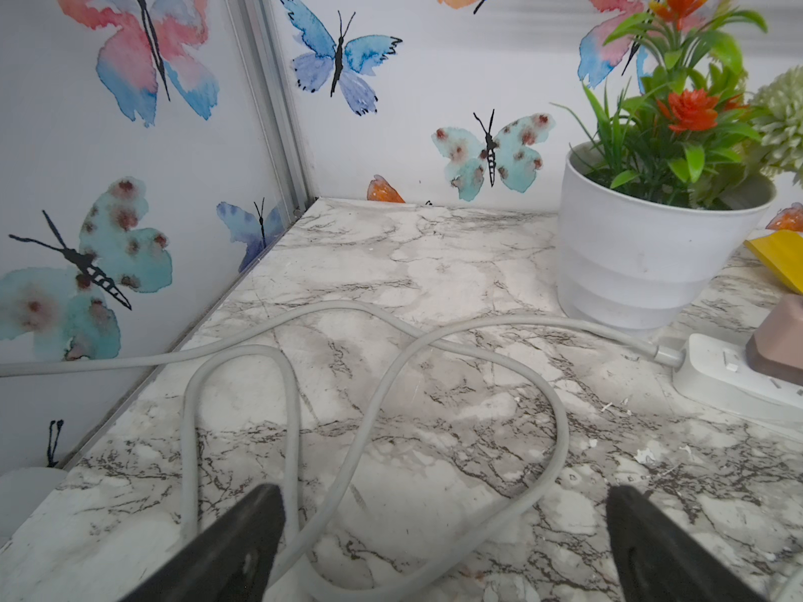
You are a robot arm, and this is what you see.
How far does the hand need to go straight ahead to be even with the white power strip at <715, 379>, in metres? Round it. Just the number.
0.11
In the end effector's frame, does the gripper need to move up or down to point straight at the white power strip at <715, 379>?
down
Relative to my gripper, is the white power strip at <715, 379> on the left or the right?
right
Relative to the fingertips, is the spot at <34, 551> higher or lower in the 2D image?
lower
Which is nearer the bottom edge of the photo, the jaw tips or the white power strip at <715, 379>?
the jaw tips
